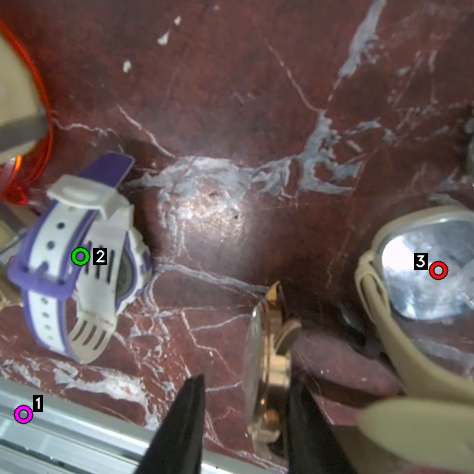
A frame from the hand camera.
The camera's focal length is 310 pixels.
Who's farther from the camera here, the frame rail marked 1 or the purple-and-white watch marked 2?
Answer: the frame rail
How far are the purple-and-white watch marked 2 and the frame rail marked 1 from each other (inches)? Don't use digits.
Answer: six inches
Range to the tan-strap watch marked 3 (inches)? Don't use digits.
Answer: four inches
